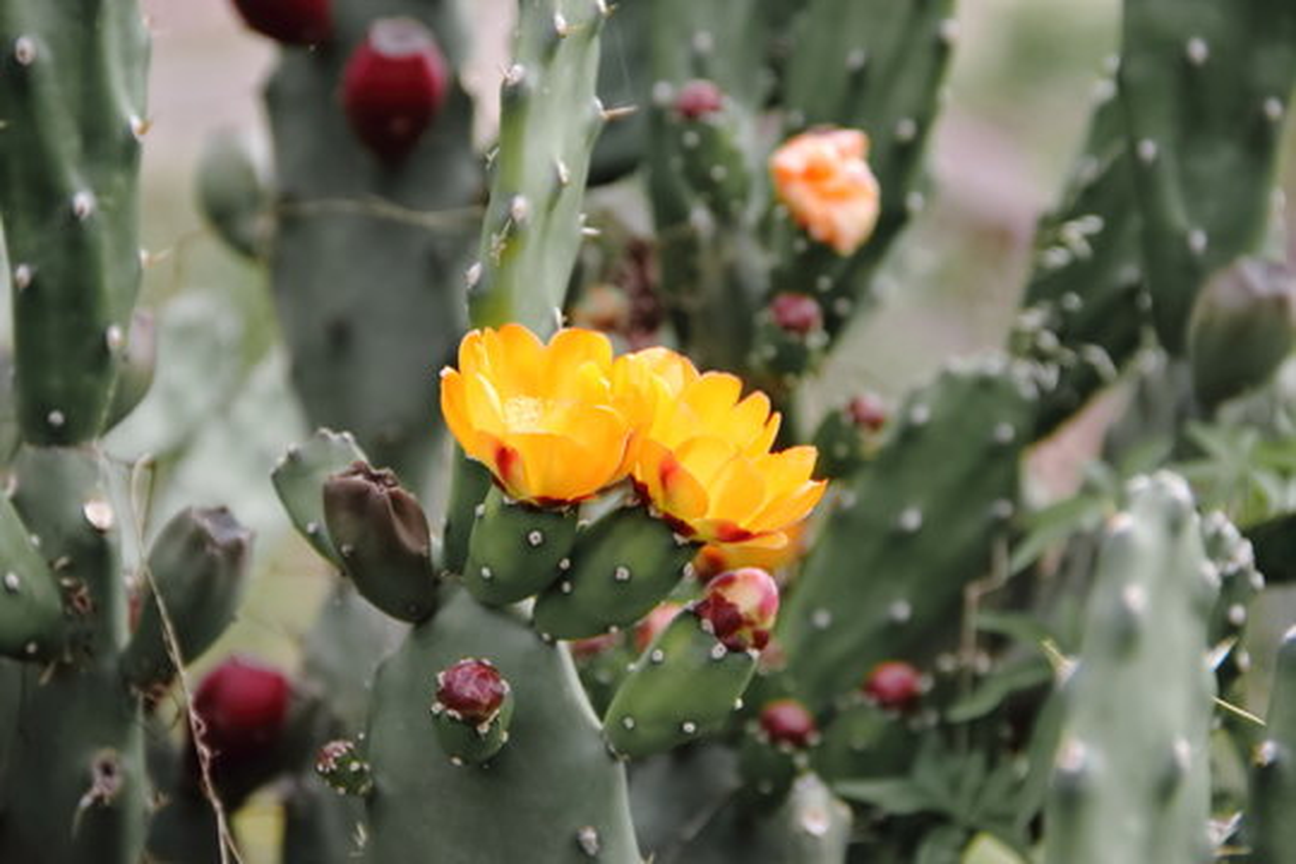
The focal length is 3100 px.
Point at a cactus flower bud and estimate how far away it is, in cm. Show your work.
Location: (382, 541)
Opposite edges: (349, 469), (421, 620)
Size in pixels = √((421 − 349)² + (620 − 469)²) = 167 px
True size ≈ 4.5 cm
Depth = focal length × true size ÷ size in pixels = 3100 × 4.5 ÷ 167 = 83.5 cm
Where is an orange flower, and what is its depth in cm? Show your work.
Location: (714, 454)
Opposite edges: (622, 358), (786, 543)
Size in pixels = √((786 − 622)² + (543 − 358)²) = 247 px
True size ≈ 6.4 cm
Depth = focal length × true size ÷ size in pixels = 3100 × 6.4 ÷ 247 = 80.3 cm
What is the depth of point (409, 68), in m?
1.152
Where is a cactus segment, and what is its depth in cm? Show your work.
Location: (898, 529)
Opposite edges: (805, 699), (1016, 366)
Size in pixels = √((1016 − 805)² + (699 − 366)²) = 394 px
True size ≈ 14.2 cm
Depth = focal length × true size ÷ size in pixels = 3100 × 14.2 ÷ 394 = 111.7 cm
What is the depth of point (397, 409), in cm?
121.0
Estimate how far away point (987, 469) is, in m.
1.118
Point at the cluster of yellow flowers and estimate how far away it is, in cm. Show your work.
Location: (625, 435)
Opposite edges: (442, 373), (822, 493)
Size in pixels = √((822 − 442)² + (493 − 373)²) = 398 px
True size ≈ 10.4 cm
Depth = focal length × true size ÷ size in pixels = 3100 × 10.4 ÷ 398 = 81.0 cm
